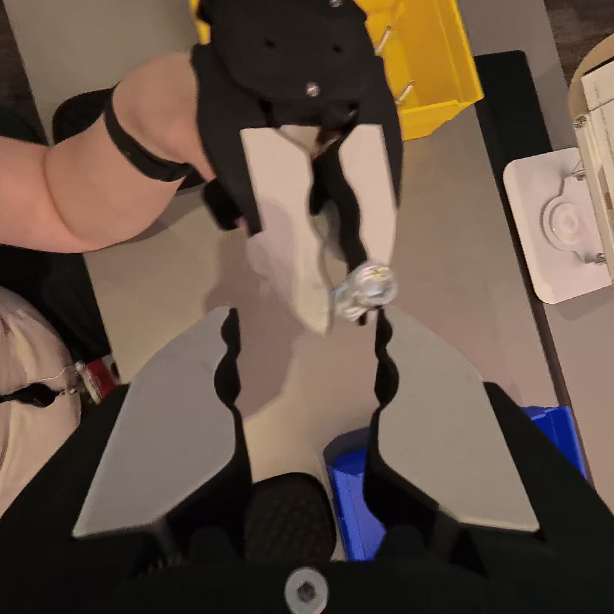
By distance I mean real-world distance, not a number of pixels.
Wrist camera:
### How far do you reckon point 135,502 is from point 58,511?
0.012m

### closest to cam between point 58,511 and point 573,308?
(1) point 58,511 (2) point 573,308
(1) point 58,511

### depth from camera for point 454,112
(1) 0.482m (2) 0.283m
(1) 0.482m

